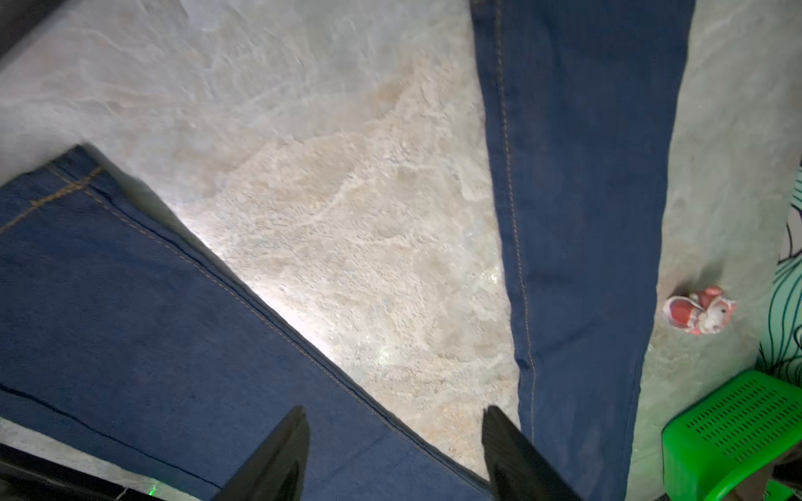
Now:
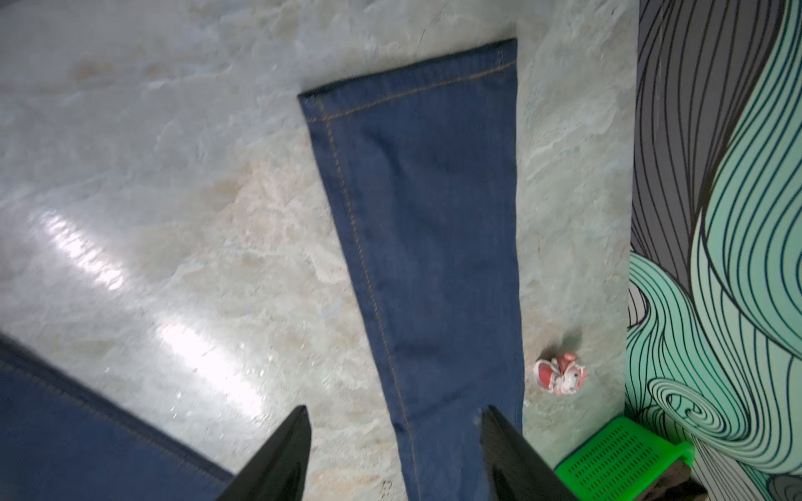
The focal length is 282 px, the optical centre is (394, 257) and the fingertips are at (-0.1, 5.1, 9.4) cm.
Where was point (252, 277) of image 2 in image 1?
[404, 194]
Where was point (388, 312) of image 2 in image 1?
[526, 235]
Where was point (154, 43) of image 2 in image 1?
out of view
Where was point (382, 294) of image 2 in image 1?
[523, 214]
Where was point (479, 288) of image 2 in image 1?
[622, 208]
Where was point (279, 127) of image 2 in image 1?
[442, 16]
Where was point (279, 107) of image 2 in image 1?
out of view
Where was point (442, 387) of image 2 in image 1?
[568, 322]
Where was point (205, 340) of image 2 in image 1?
[360, 261]
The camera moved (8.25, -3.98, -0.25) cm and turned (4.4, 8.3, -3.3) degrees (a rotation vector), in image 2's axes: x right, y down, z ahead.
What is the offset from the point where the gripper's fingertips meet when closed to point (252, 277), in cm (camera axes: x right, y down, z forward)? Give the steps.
Same point in image 1: (404, 194)
Lens distortion: small
With the camera's turn undone = (404, 194) rotated by (-4.4, -8.3, 3.3) degrees = (366, 216)
Disparity in x = 366 - 252 = 114 px
Pixels from centre = 366 - 394 = -28 px
Depth = (focal length * move right - pixels from centre * move ahead) / disparity = (282 * 8.25 - (-28) * (-0.25)) / 114 = (2326.5 - 7) / 114 = 2319.5 / 114 = 20.3 cm
Right of the camera = (x - centre x) * depth / focal length = (252 - 394) * 20.3 / 282 = -10.2 cm
Down from the camera = (y - centre y) * depth / focal length = (277 - 257) * 20.3 / 282 = 1.4 cm
From the fingertips = (right, down, depth) - fingertips = (-10.2, 1.4, 20.3) - (-0.1, 5.1, 9.4) = (-10.1, -3.7, 10.9) cm
Would the fingertips close on that exact spot? no
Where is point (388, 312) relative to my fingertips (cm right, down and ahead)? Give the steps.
Same point in image 1: (526, 235)
Lens distortion: small
With the camera's turn undone = (526, 235) rotated by (-4.4, -8.3, 3.3) degrees = (479, 263)
Disparity in x = 479 - 388 = 91 px
Pixels from centre = 479 - 394 = 85 px
Depth = (focal length * move right - pixels from centre * move ahead) / disparity = (282 * 8.25 - 85 * (-0.25)) / 91 = (2326.5 - (-21.25)) / 91 = 2347.75 / 91 = 25.8 cm
Right of the camera ≈ -0.6 cm
Down from the camera ≈ 4.7 cm
From the fingertips = (right, down, depth) - fingertips = (-0.6, 4.7, 25.8) - (-0.1, 5.1, 9.4) = (-0.5, -0.4, 16.4) cm
Would the fingertips close on that exact spot? no
